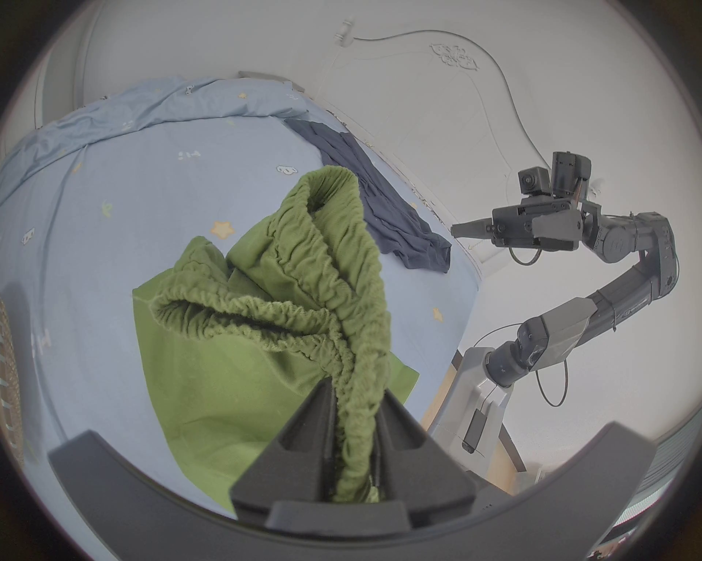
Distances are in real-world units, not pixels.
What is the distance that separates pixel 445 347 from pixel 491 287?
49.5 centimetres

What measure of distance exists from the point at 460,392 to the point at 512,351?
5.15 inches

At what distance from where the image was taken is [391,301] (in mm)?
350

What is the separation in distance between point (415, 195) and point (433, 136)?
0.26m

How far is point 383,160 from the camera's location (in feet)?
2.45

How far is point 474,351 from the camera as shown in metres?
0.39

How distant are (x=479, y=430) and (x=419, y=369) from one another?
175 mm

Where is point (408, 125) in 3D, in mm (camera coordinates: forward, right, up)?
(642, 247, 659)

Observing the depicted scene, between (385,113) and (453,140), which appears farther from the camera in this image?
(385,113)

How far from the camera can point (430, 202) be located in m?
0.73

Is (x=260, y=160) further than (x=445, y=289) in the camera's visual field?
No

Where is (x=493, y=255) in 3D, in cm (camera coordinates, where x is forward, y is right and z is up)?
(63.5, 56.4, 10.1)

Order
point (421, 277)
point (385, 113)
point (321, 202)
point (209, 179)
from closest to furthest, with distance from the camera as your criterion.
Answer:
point (321, 202), point (209, 179), point (421, 277), point (385, 113)

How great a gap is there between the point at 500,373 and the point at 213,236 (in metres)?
0.57

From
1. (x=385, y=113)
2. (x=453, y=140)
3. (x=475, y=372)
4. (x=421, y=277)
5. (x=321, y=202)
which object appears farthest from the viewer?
(x=385, y=113)

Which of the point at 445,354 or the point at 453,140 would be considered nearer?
the point at 445,354

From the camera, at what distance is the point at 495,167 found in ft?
1.67

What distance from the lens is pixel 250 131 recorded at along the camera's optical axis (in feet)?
1.36

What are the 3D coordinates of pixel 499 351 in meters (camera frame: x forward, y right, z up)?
(0.316, 0.310, -0.146)

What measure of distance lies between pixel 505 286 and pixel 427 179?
537 mm

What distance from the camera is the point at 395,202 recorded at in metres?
0.54

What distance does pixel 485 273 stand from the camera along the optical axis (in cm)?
66.4

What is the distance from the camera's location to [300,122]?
0.54 meters
